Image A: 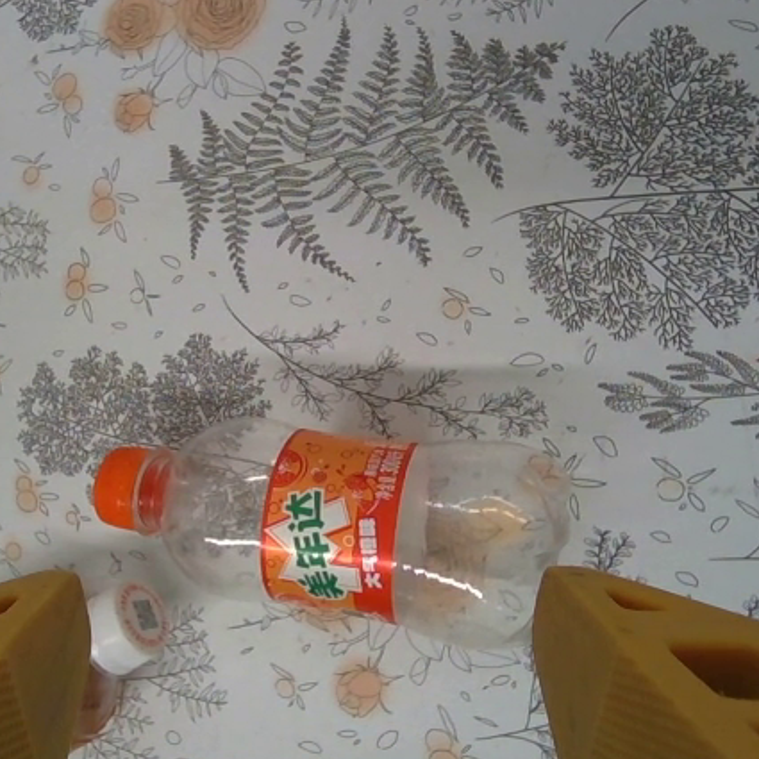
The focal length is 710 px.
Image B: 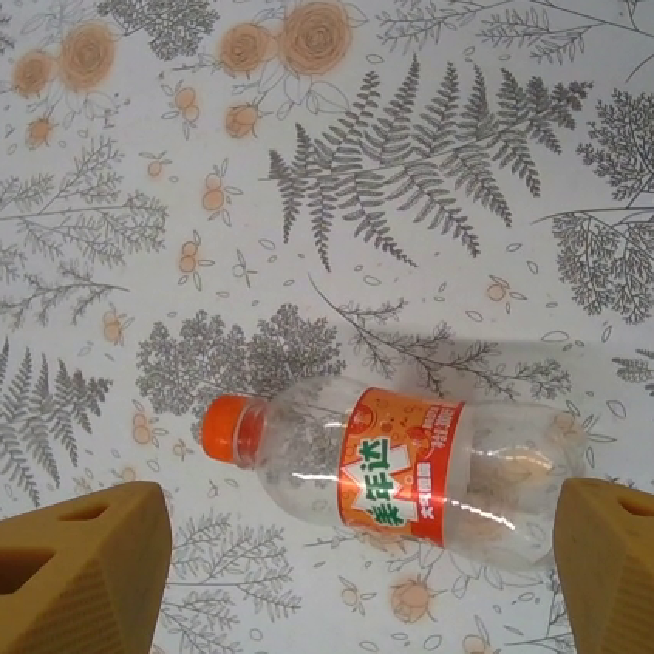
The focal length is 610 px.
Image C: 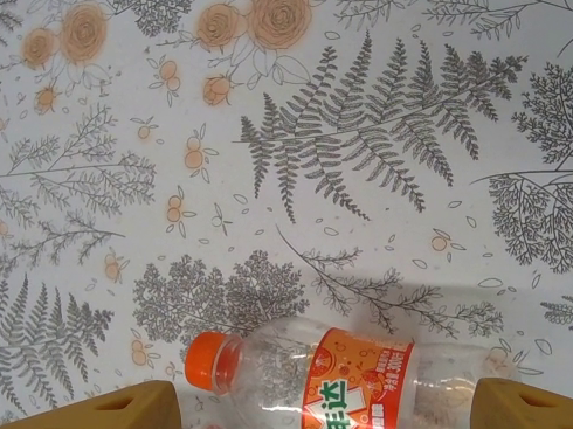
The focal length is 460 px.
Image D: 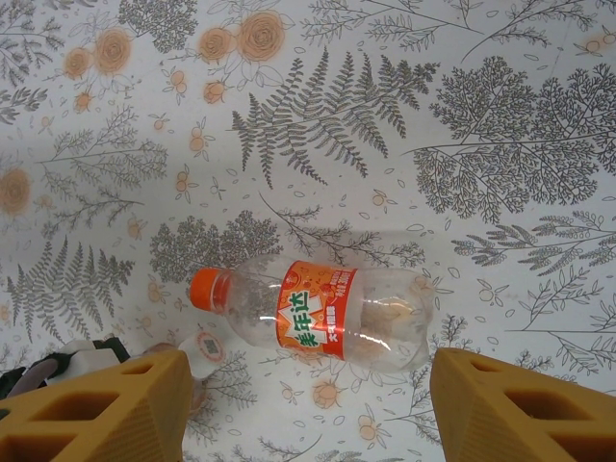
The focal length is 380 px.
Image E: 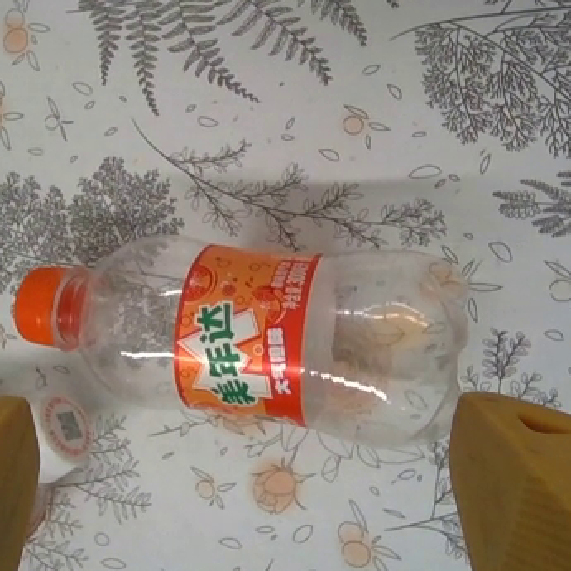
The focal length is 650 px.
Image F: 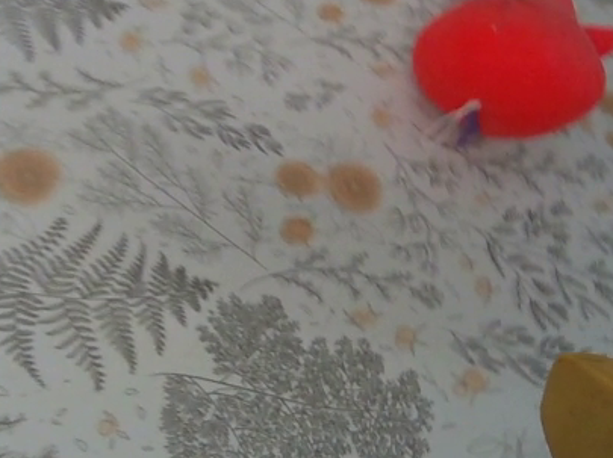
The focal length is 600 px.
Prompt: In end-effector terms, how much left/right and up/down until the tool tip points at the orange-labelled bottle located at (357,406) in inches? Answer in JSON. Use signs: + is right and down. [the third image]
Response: {"right_in": 0.5, "down_in": 3.0}

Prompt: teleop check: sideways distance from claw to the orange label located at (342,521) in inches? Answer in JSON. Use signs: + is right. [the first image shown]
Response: {"right_in": 0.4}

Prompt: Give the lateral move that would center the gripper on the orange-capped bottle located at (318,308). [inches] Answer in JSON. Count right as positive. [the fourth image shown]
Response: {"right_in": 0.2}

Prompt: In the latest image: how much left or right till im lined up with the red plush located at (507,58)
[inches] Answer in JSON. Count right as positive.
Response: {"right_in": 6.6}

